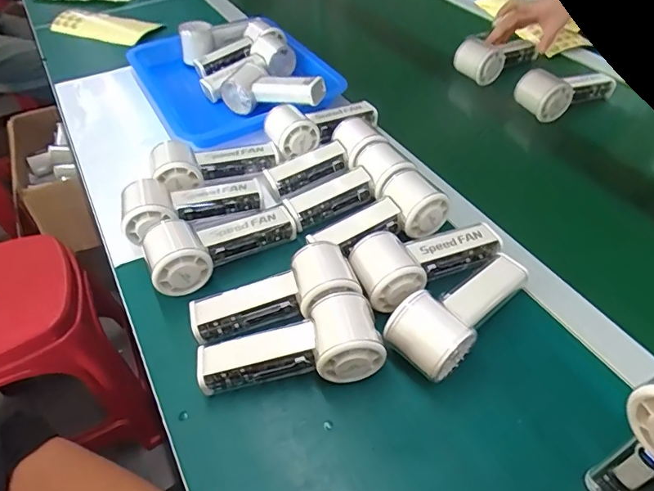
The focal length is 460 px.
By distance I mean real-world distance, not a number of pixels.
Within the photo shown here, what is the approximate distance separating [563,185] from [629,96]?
14.4 cm

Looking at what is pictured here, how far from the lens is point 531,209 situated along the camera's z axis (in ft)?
2.271

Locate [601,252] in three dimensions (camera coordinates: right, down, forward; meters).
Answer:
(0.419, 0.011, 0.704)

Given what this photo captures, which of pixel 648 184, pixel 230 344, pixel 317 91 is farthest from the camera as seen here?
pixel 648 184

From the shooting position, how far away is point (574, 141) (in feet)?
2.149

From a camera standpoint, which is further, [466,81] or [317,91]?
[466,81]

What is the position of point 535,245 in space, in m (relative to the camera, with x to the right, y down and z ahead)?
(0.321, -0.001, 0.710)

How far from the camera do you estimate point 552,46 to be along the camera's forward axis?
2.380 ft

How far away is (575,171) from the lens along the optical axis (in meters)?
0.670

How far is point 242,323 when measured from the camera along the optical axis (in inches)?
16.63

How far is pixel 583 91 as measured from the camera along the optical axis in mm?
641

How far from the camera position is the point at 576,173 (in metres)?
0.672

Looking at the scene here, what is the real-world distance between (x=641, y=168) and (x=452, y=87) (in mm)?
302

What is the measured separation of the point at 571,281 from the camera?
0.722 m

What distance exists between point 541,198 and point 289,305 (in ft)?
1.499

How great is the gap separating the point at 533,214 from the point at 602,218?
10.2 centimetres

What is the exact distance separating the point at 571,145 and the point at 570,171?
0.038m

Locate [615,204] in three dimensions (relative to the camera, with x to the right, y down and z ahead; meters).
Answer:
(0.427, -0.061, 0.682)

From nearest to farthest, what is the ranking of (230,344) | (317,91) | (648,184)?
(230,344) → (317,91) → (648,184)

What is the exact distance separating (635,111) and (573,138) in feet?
0.297

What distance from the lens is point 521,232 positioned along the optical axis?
2.310 ft

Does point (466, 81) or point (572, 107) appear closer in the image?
point (572, 107)

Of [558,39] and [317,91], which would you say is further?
[558,39]
